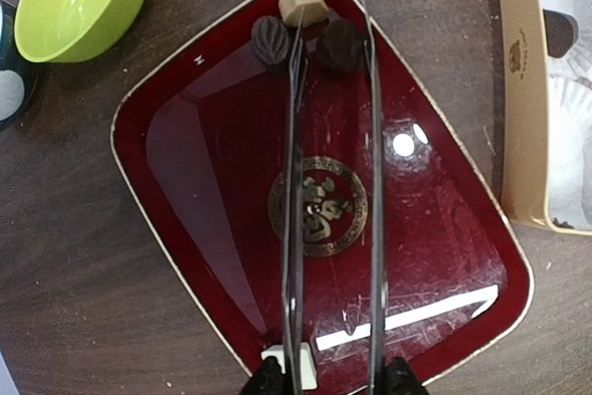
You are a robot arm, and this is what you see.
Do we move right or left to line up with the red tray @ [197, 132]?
Left.
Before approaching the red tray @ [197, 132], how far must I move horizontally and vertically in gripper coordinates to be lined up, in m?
Left 0.082 m / up 0.043 m.
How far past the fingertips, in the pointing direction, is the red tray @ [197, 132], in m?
0.126 m.
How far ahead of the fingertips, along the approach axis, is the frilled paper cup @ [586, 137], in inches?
4.2 in.
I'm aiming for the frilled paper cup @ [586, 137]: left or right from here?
Right.
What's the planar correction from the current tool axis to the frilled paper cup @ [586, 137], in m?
Right 0.158 m / up 0.051 m.
